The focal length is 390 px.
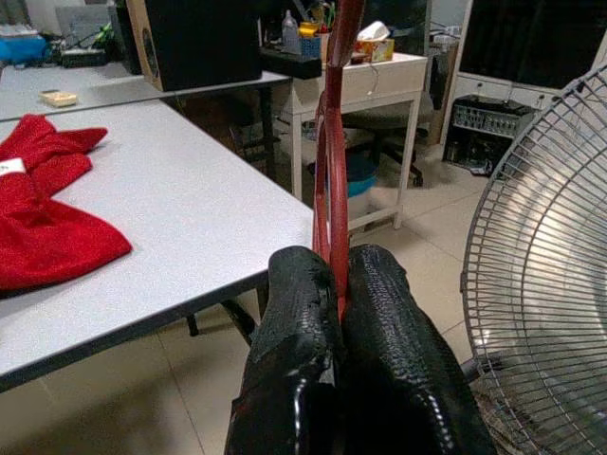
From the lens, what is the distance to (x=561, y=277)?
0.360 m

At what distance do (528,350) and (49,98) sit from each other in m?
1.032

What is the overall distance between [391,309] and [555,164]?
0.381 m

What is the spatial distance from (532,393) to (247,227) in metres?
0.337

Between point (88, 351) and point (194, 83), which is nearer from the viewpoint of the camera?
point (88, 351)

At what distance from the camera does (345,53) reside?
0.276 feet

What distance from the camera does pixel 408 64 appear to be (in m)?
1.263

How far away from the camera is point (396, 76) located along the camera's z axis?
4.121 feet

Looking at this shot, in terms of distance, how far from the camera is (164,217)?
17.57 inches

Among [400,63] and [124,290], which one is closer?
[124,290]

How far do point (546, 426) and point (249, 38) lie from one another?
3.244ft

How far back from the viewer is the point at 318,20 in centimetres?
112.7

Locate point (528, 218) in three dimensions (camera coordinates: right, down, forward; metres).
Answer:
(0.229, -0.007, 0.379)

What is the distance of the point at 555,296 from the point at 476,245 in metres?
0.089

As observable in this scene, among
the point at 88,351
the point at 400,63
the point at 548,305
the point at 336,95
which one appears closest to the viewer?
the point at 336,95

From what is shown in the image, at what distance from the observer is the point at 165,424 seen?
950 mm

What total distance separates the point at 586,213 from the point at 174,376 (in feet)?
3.391

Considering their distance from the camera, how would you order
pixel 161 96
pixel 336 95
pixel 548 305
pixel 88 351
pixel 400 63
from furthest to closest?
1. pixel 400 63
2. pixel 161 96
3. pixel 548 305
4. pixel 88 351
5. pixel 336 95

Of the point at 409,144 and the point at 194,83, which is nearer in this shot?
the point at 194,83

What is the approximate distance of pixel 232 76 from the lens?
1.007 metres

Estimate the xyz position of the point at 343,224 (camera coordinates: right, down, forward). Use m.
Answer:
(0.010, 0.000, 0.086)

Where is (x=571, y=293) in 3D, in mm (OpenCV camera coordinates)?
(255, 63, 355)

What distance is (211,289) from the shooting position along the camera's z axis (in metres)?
0.340
